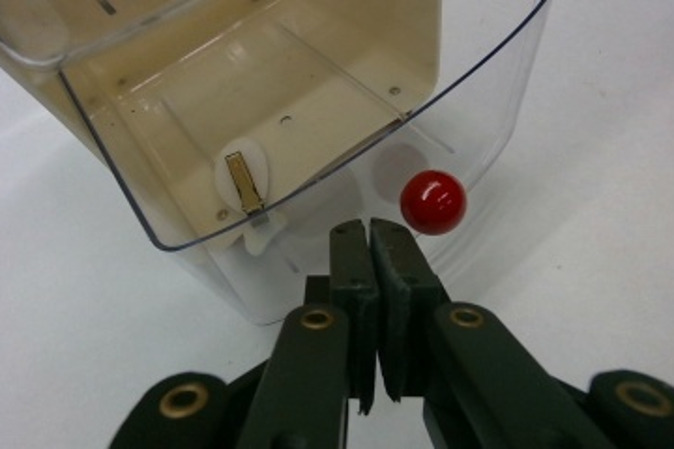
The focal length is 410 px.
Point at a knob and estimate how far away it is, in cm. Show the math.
Location: (433, 202)
Edge pixels: (399, 202), (467, 202)
Apparent size = 467 - 399 = 68 px
Actual size ≈ 1.5 cm
Distance from the camera = focal length · actual size / apparent size = 410 · 1.5 / 68 = 9.0 cm
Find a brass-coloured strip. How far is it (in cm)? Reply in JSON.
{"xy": [246, 184], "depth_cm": 17.3}
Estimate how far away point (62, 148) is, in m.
0.23
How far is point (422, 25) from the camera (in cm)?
16.0
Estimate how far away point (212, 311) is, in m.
0.16
